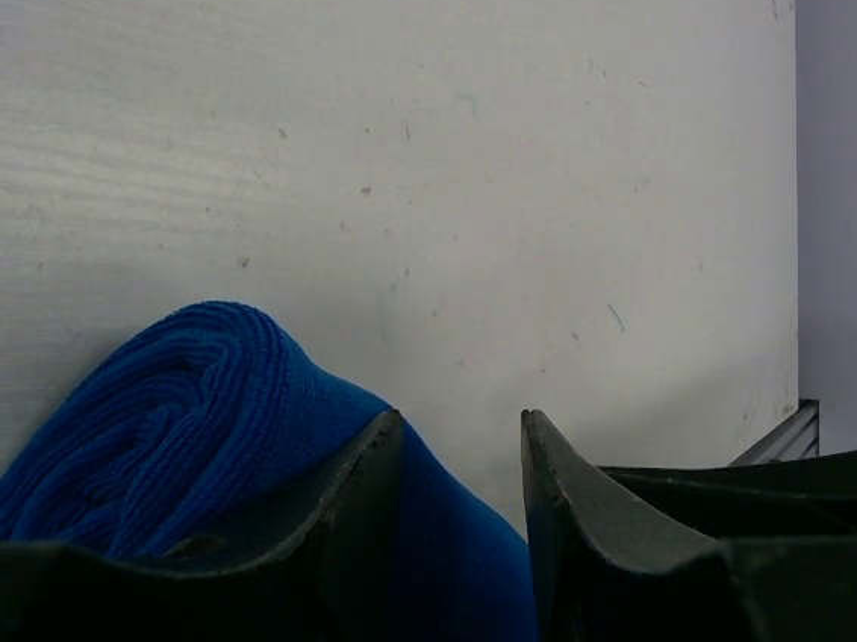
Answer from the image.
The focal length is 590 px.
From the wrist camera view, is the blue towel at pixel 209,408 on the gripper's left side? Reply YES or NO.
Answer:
YES
